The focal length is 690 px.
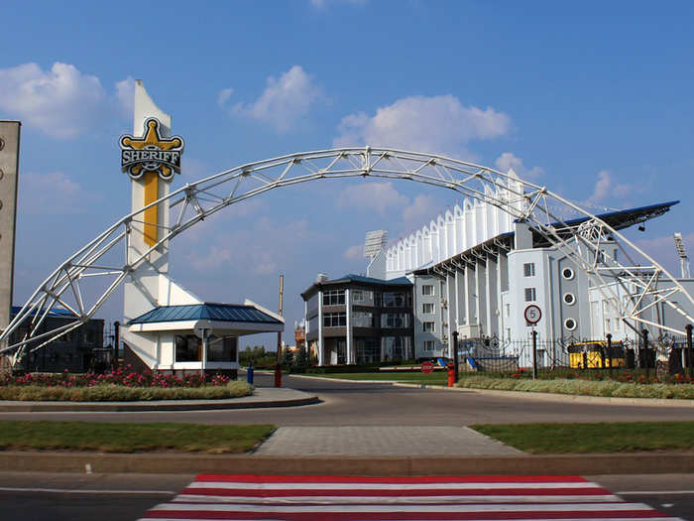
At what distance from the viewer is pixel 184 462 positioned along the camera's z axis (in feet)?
30.6

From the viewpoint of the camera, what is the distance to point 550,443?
34.4 feet

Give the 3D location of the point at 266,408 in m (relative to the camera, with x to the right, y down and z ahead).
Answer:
(-2.58, 4.72, 21.94)

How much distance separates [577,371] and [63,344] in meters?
46.8

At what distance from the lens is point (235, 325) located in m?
28.5

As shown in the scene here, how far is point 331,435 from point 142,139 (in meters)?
22.8

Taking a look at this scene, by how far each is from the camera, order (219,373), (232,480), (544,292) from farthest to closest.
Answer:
(544,292) → (219,373) → (232,480)

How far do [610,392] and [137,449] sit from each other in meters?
19.6

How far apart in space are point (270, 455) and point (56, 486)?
111 inches

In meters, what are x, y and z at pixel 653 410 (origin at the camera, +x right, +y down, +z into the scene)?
(8.97, 4.38, 20.08)

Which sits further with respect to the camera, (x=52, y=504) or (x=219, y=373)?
(x=219, y=373)

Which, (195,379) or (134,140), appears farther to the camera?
(134,140)

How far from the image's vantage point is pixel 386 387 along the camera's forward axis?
1468 inches

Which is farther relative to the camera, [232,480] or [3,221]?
[3,221]

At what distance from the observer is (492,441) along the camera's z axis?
37.6 feet

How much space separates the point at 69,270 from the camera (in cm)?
2988

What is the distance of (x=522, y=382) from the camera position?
28.9 meters

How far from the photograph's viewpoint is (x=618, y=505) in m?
7.39

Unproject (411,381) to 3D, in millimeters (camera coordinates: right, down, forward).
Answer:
(3977, 7408, 42062)

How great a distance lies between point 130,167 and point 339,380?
23198 mm

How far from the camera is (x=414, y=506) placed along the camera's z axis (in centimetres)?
738

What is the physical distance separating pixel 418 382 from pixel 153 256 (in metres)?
17.7

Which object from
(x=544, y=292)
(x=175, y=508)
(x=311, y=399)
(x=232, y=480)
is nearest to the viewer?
(x=175, y=508)
